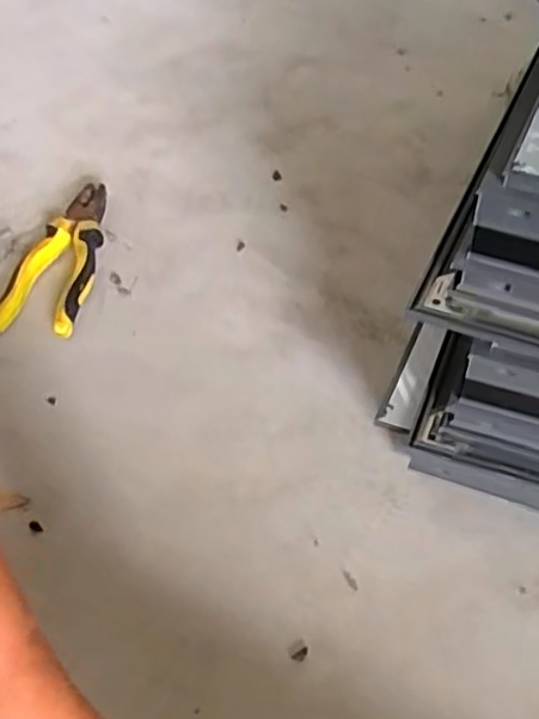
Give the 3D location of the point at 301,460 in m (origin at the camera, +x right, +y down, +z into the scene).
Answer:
(0.024, 0.075, 0.536)

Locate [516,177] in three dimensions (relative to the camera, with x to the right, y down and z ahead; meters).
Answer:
(0.119, -0.087, 0.354)

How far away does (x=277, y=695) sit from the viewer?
42.1 centimetres

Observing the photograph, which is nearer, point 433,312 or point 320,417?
point 433,312

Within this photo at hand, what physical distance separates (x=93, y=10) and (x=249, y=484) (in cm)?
75.2

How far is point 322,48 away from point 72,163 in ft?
1.266

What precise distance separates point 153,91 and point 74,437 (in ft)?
1.603

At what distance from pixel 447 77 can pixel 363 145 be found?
0.542ft

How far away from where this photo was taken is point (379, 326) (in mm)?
625

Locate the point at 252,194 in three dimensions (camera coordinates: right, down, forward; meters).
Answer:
(-0.015, -0.162, 0.749)

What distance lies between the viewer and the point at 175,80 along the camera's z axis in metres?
0.882

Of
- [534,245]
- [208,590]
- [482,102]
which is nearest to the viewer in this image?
[534,245]

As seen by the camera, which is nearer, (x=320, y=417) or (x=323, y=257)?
(x=320, y=417)

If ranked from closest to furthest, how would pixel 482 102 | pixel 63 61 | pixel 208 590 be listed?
pixel 208 590
pixel 482 102
pixel 63 61

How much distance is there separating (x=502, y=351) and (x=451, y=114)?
517mm

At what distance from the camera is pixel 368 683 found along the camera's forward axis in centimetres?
42.4

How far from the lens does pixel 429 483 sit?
50.9 centimetres

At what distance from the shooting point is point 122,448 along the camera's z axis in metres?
0.555

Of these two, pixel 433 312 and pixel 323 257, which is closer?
pixel 433 312

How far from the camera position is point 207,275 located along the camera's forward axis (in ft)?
2.226

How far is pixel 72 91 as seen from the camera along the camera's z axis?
90.4cm

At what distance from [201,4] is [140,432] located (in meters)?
0.743

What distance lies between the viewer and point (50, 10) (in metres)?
1.017
